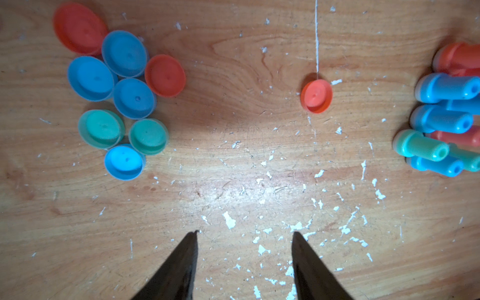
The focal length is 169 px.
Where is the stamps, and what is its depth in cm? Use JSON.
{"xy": [442, 122], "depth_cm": 15.2}
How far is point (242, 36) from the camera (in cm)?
12.7
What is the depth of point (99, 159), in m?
0.13
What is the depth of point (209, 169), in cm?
15.0
